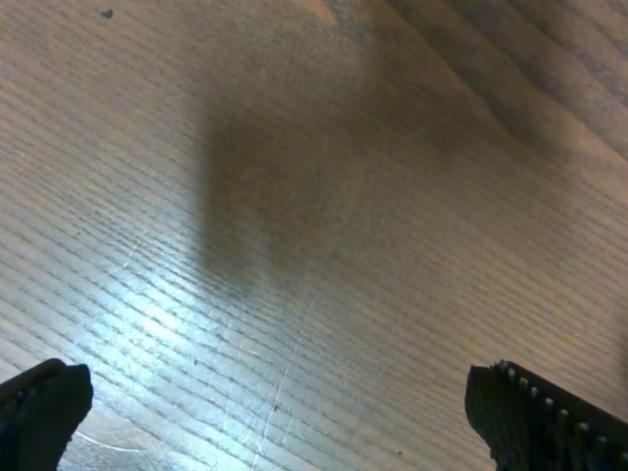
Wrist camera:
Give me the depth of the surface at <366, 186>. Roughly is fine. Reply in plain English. From where the picture was taken, the surface at <366, 186> is about 168 mm away.
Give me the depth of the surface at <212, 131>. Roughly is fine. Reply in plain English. From where the picture was taken, the surface at <212, 131> is about 159 mm away.
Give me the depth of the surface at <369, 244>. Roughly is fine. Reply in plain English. From where the picture was taken, the surface at <369, 244> is about 172 mm away.
